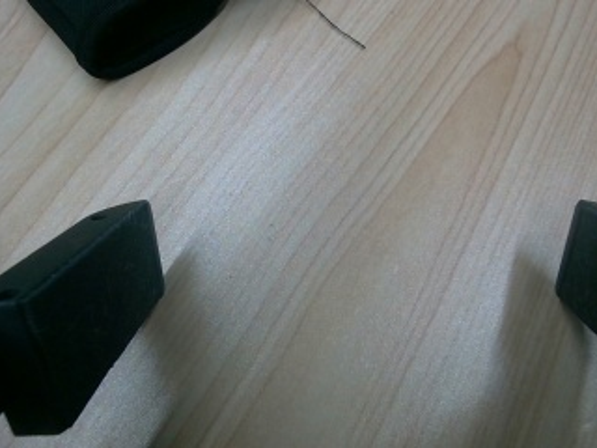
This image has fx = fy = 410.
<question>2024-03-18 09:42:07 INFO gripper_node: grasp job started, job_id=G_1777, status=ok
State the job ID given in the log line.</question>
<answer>G_1777</answer>
<question>Can you tell if the surface at 443,228 is more than 2.5 in away from the camera? (yes/no)</question>
<answer>yes</answer>
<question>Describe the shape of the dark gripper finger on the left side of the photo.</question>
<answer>Blocky, with flat faces and angled edges</answer>
<question>Compute the depth of the surface at 114,180 in camera coordinates.</question>
<answer>4.4 in</answer>
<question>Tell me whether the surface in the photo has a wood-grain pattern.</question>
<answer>Yes, it does.</answer>
<question>does the camera sit more than 9.6 in from the surface at 204,206
(yes/no)</question>
<answer>no</answer>
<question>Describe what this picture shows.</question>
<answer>Two dark gripper fingers are over a light wood-grain surface, with part of a black object and a thin dark strand near the top edge.</answer>
<question>Report the depth value at the spot at 124,28.</question>
<answer>4.5 in</answer>
